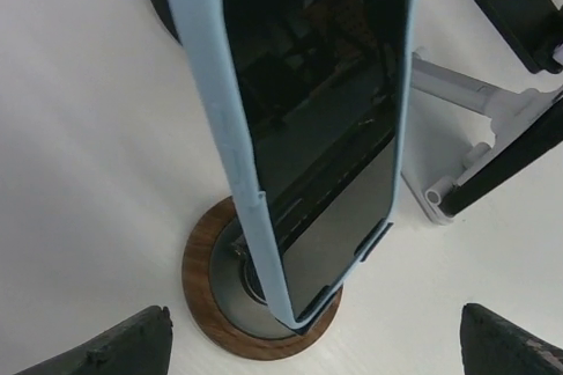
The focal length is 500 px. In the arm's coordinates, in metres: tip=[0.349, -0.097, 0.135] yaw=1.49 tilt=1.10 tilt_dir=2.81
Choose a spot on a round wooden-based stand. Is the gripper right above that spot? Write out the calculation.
Round wooden-based stand: pixel (231, 315)
Spot straight below the gripper: (266, 319)
Gap right in the picture: about 0.009 m, after correcting for the viewing angle (in raw pixels, the point is left of the landing spot)
Gap up in the picture: about 0.005 m
Picture right, in the arm's axes = (cos(yaw), sin(yaw)) = (cos(1.49), sin(1.49)) = (0.081, 0.997)
Picture up, in the arm's axes = (-sin(yaw), cos(yaw)) = (-0.997, 0.081)
Move = gap right * picture right + gap up * picture up = 0.009 * (0.081, 0.997) + 0.005 * (-0.997, 0.081) = (-0.004, 0.009) m
New position = tip + move = (0.349, -0.097) + (-0.004, 0.009) = (0.345, -0.088) m
Length of the move = sqrt((-0.004)^2 + 0.009^2) = 0.010 m
Lined up (within 0.02 m)? 0.010 < 0.02, so yes
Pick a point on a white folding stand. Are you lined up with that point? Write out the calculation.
White folding stand: pixel (443, 157)
Spot straight below the gripper: (266, 319)
Gap right in the picture: about 0.162 m
Gap up in the picture: about 0.117 m
Picture right, in the arm's axes = (cos(yaw), sin(yaw)) = (cos(1.49), sin(1.49)) = (0.081, 0.997)
Picture up, in the arm's axes = (-sin(yaw), cos(yaw)) = (-0.997, 0.081)
Move = gap right * picture right + gap up * picture up = 0.162 * (0.081, 0.997) + 0.117 * (-0.997, 0.081) = (-0.104, 0.171) m
New position = tip + move = (0.349, -0.097) + (-0.104, 0.171) = (0.245, 0.074) m
Length of the move = sqrt((-0.104)^2 + 0.171^2) = 0.200 m
Lined up (within 0.02 m)? 0.200 >= 0.02, so no
